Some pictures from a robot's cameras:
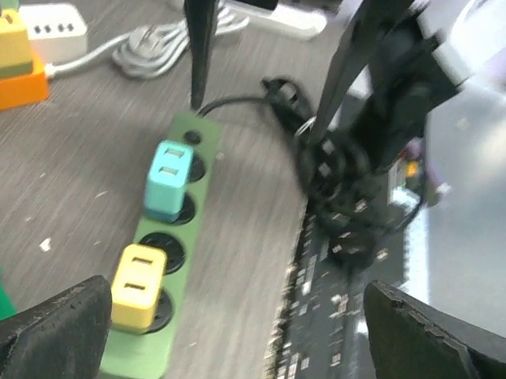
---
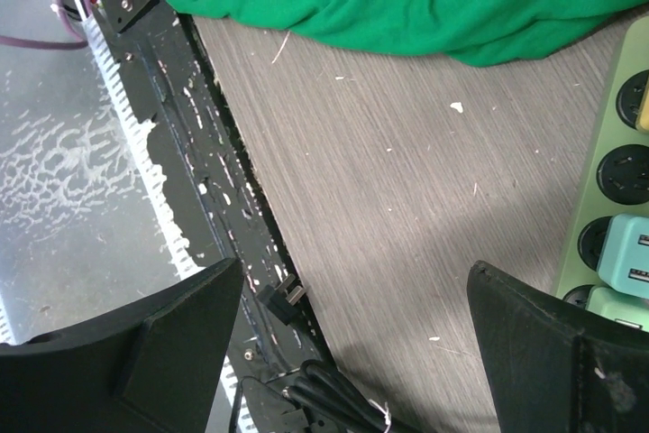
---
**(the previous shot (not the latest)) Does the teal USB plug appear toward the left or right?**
left

